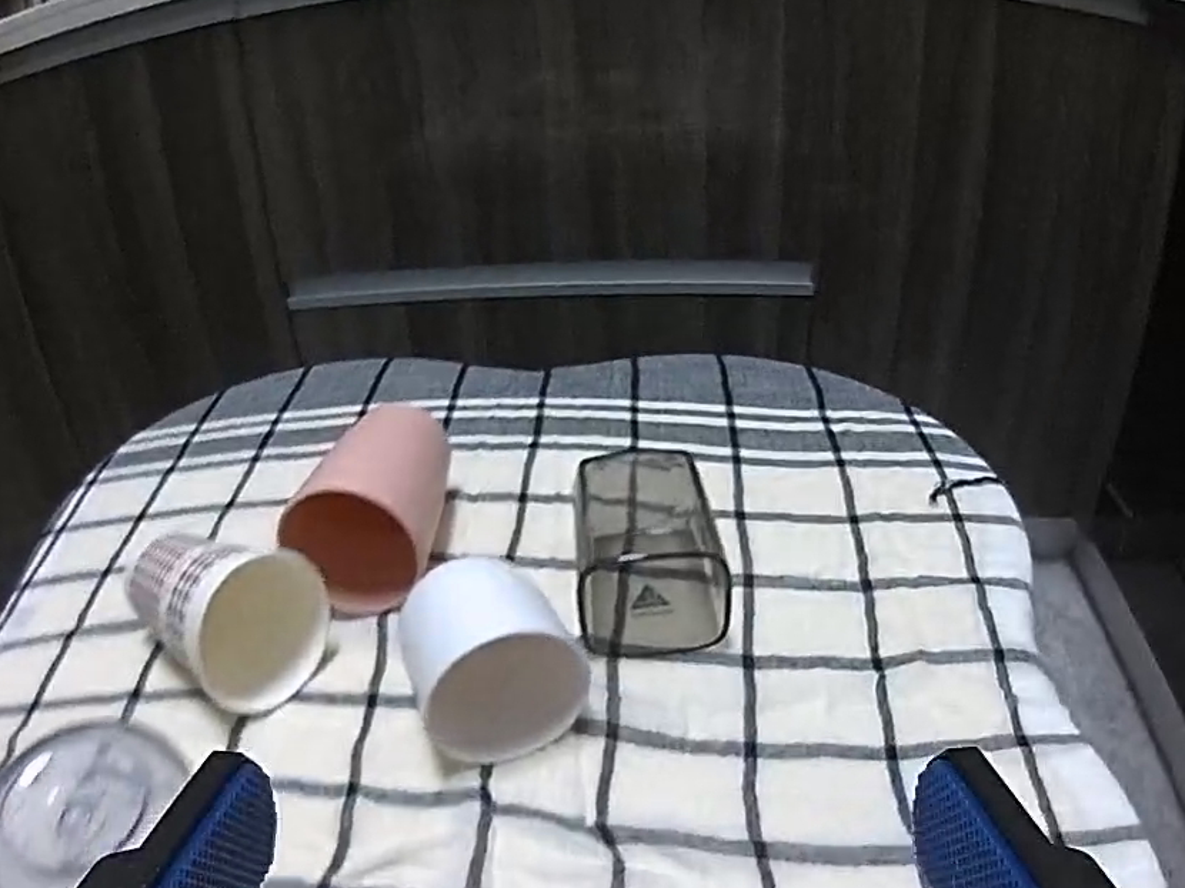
The vertical direction in the picture that takes the pink cup seen at (369, 508) to the white cup seen at (496, 670) is down.
To bring the pink cup seen at (369, 508) to the horizontal middle of the image, push it to the right.
